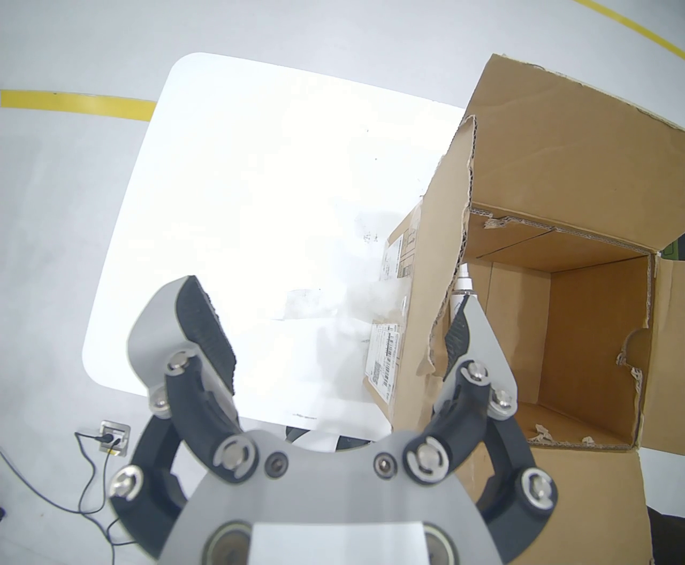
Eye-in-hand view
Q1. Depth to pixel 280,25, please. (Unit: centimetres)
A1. 110.6

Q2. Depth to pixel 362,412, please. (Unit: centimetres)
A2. 39.6

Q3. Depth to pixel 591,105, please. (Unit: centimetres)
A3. 17.6

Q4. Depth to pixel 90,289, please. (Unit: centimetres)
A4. 95.3

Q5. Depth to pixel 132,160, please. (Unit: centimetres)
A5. 101.3

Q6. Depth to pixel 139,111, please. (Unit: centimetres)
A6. 104.6

